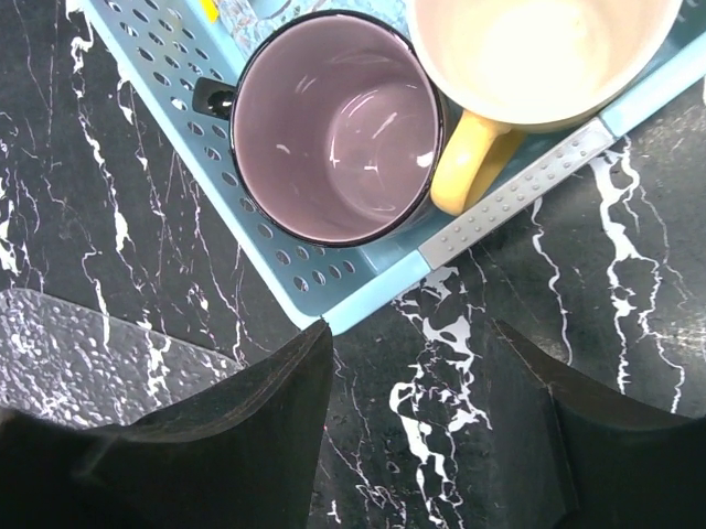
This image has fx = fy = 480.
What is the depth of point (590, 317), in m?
0.25
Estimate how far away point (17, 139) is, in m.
0.35
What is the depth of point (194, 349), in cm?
32.9
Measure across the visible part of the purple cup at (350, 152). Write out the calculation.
Actual span ≈ 8.8 cm
Edge pixels: (275, 33), (399, 229)
Apparent span = √((399 - 275)² + (229 - 33)²) = 232 px
